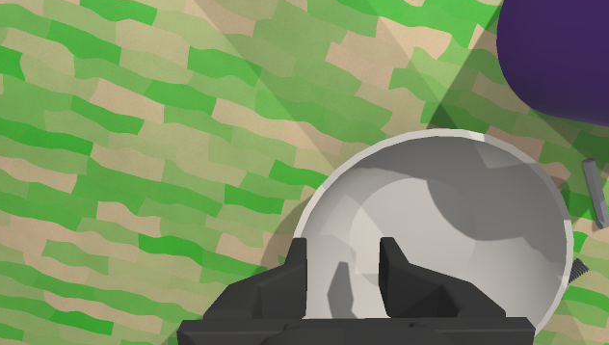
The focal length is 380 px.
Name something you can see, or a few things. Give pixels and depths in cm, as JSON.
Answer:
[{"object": "hex key", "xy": [599, 198], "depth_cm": 18.3}, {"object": "bowl", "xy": [438, 224], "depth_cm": 19.1}, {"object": "mug", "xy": [605, 39], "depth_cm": 10.6}]

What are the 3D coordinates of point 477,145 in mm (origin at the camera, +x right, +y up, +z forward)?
(72, 11, 155)

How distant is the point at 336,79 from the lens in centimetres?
17.8

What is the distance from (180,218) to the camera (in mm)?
198

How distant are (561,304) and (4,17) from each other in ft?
1.03

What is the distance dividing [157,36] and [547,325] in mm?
256

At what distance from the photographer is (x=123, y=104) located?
0.18 metres

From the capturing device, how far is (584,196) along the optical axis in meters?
0.19

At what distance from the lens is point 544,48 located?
13.6 centimetres

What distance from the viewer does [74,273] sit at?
0.681 ft

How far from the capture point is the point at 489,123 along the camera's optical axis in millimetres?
181

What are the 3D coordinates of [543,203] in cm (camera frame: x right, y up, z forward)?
(10.5, -1.4, 16.0)

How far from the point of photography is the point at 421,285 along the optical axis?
126 millimetres
